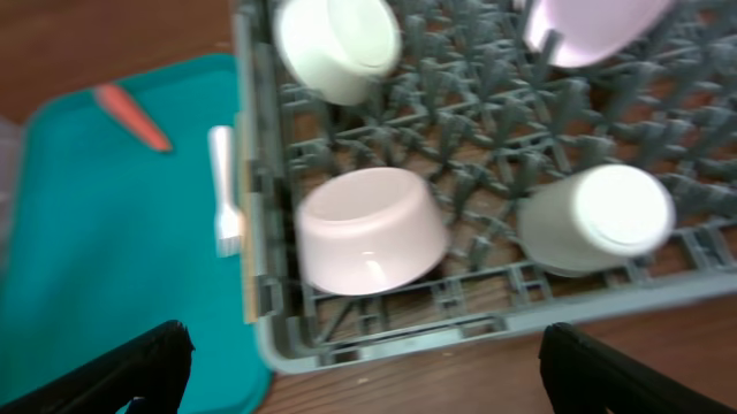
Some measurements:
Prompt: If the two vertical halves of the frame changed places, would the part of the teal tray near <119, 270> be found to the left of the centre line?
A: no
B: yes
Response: A

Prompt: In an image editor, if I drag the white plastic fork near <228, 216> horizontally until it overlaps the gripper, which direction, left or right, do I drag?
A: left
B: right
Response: B

